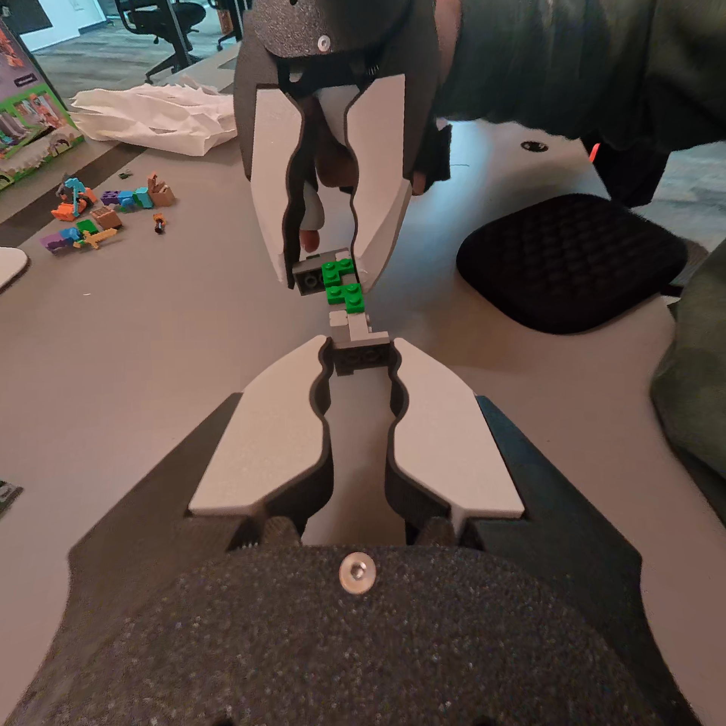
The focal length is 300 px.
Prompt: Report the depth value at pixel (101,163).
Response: 380 millimetres.

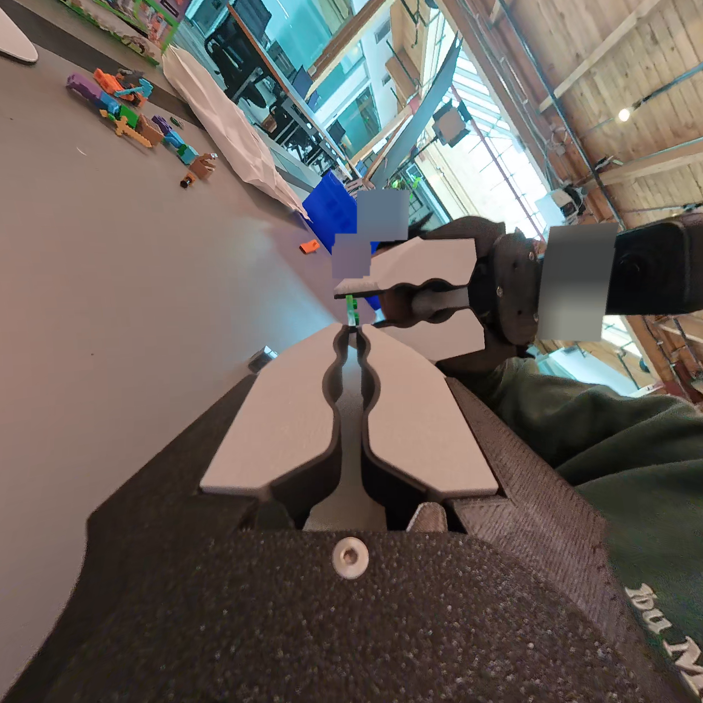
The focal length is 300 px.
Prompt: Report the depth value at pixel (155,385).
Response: 157 millimetres.

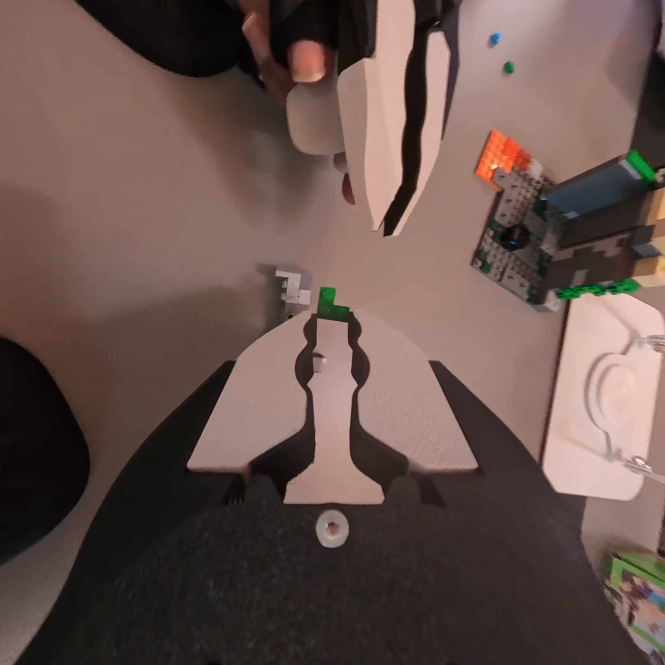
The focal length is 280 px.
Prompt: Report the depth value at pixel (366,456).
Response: 71 millimetres.

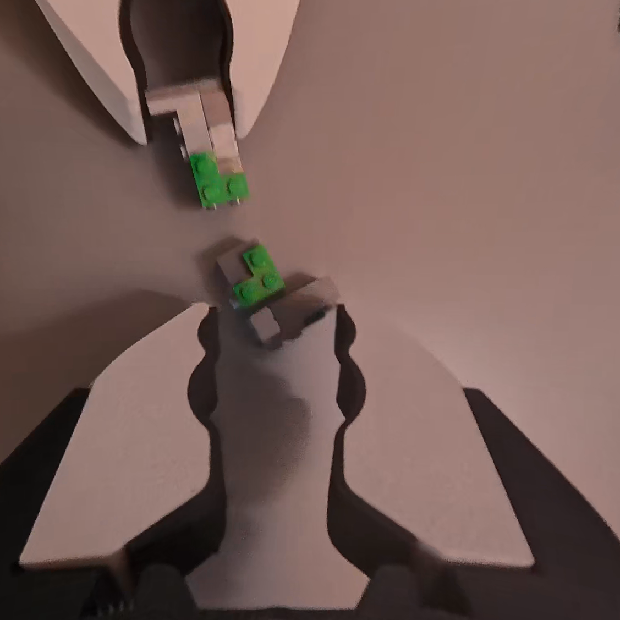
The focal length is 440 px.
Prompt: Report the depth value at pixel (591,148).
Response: 201 millimetres.

